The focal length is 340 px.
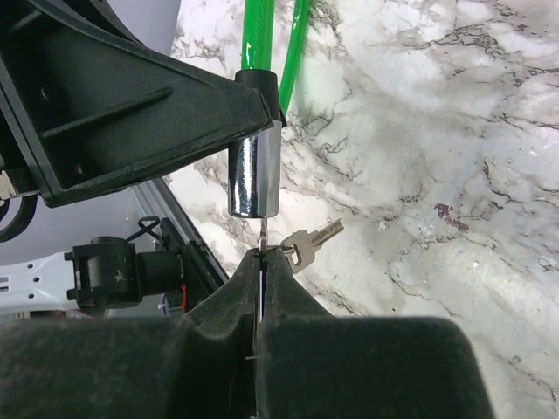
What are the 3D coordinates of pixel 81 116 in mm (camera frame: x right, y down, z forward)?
(-76, -36, 129)

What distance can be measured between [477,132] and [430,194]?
0.046m

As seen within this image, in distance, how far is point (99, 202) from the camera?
0.703 m

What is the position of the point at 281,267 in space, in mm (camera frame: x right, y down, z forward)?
(0, 19, 117)

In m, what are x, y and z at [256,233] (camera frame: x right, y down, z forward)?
(-0.028, 0.024, 0.376)

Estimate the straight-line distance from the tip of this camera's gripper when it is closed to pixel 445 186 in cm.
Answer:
13.3

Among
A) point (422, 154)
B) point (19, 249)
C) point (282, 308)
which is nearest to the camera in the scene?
point (282, 308)

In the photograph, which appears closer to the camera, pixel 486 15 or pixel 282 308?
pixel 282 308

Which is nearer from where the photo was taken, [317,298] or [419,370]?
[419,370]

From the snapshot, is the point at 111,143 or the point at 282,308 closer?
the point at 282,308

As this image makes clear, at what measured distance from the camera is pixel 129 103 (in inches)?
4.87

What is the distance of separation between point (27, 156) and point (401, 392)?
141 mm

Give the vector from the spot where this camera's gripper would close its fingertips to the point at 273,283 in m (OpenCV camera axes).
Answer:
(0.003, 0.002, -0.048)

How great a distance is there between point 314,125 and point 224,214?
6.98 inches

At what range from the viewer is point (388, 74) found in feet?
0.811

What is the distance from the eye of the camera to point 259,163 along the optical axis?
0.134 metres

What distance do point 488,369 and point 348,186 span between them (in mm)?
154

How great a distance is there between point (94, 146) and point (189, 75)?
4.6cm

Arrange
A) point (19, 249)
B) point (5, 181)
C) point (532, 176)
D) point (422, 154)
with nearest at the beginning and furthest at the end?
point (5, 181), point (532, 176), point (422, 154), point (19, 249)

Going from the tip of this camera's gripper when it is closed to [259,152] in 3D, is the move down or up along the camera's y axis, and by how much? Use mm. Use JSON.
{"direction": "up", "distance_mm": 43}

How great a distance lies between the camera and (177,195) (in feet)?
1.766

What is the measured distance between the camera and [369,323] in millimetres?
33

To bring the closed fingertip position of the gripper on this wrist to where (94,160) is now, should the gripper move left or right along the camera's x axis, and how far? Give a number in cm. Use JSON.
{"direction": "left", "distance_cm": 6.7}

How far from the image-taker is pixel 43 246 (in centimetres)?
68.1

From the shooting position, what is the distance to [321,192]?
0.983 feet

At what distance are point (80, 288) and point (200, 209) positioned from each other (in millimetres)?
174

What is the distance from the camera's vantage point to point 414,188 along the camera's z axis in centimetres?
23.3
